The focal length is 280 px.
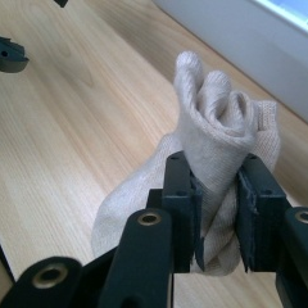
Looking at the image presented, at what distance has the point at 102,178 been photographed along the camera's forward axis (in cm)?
21.1

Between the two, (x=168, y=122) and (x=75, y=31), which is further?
(x=75, y=31)

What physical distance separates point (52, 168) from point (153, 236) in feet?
0.61

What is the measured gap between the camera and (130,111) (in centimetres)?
22.7

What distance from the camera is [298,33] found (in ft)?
0.39

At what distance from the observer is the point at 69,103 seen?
0.819 feet

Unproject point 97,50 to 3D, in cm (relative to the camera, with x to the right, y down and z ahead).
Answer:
(-5.1, -9.6, 26.5)

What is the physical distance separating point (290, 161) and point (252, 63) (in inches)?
2.76

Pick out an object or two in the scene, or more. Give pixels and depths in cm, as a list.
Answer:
- rolled sock [217,129]: 8.3 cm

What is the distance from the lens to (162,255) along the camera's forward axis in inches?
2.17

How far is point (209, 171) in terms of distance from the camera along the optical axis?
85 millimetres

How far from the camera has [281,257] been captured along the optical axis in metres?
0.07

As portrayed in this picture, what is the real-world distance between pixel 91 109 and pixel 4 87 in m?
0.10

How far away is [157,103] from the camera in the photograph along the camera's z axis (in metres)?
0.22

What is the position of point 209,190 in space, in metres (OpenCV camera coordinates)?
(0.018, 0.012, 0.087)

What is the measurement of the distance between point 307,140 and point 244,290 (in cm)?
10.3

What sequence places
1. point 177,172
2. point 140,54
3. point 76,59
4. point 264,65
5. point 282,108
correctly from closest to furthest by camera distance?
point 177,172 → point 264,65 → point 282,108 → point 140,54 → point 76,59

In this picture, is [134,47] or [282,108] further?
[134,47]
